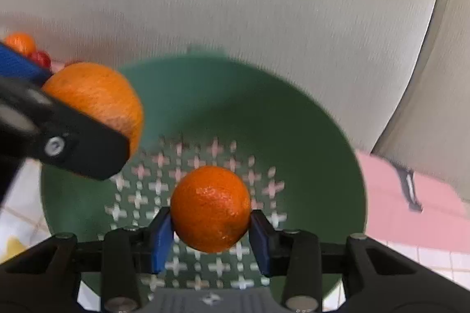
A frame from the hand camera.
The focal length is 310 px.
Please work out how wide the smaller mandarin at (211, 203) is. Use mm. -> 34
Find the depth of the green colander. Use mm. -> 242
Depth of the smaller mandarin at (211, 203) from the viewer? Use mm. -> 121
